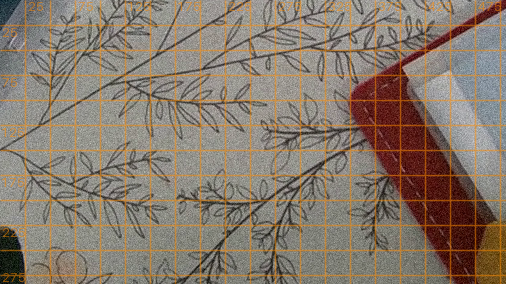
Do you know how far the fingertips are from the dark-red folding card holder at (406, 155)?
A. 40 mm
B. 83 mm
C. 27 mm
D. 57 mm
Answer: A.
